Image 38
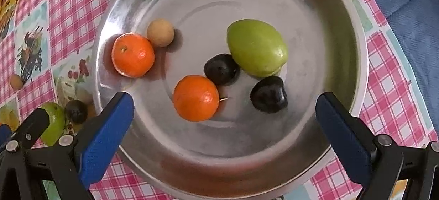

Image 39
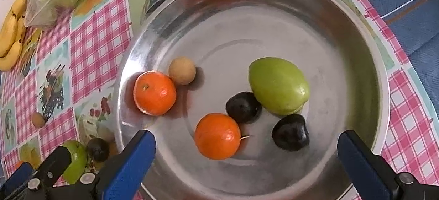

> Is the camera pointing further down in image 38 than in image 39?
Yes
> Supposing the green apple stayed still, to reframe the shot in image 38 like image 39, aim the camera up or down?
Up
